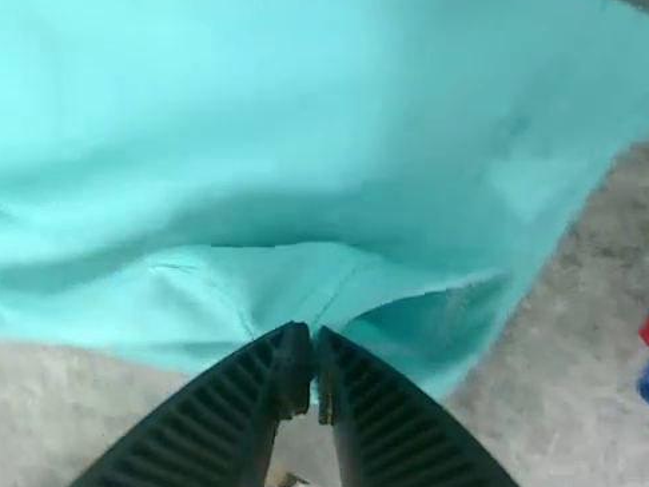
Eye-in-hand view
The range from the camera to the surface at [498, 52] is 128 millimeters.
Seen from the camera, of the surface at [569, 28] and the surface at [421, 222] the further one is the surface at [421, 222].
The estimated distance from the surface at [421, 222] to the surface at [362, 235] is 16 millimeters.
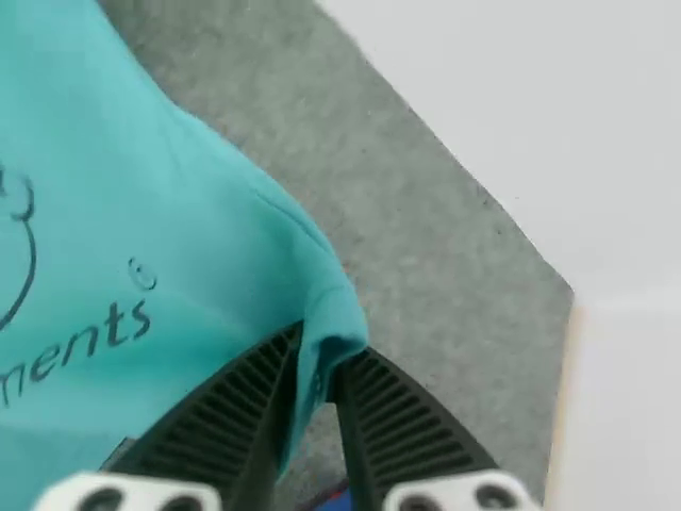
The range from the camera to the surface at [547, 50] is 348 millimeters.
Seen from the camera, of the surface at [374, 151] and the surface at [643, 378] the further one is the surface at [643, 378].
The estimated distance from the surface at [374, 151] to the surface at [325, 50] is 87 millimeters.
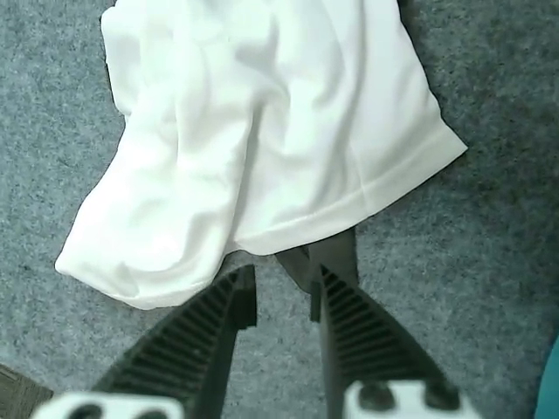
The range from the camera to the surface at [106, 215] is 232 millimeters.
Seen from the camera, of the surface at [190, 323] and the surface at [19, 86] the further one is the surface at [19, 86].
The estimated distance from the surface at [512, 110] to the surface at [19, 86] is 307 millimeters.
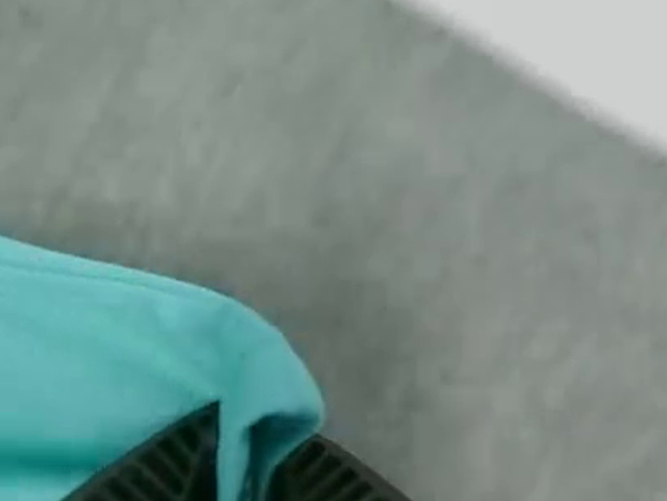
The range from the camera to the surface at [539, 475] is 273 millimeters.
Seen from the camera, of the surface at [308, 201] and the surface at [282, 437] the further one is the surface at [308, 201].
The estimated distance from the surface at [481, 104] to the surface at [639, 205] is 91 millimeters.
